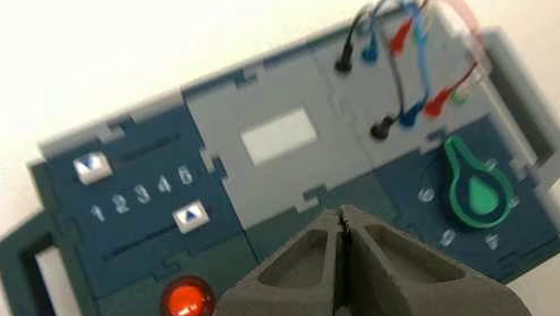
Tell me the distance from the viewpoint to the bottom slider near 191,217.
~326 millimetres
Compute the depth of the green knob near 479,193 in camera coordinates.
~322 millimetres
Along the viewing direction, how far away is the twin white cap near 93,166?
~329 millimetres
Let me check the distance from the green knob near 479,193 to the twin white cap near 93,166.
~255 millimetres
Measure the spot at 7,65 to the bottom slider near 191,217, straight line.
~254 millimetres
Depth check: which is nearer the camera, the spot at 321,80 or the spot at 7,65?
The spot at 321,80
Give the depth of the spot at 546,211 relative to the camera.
~342 millimetres
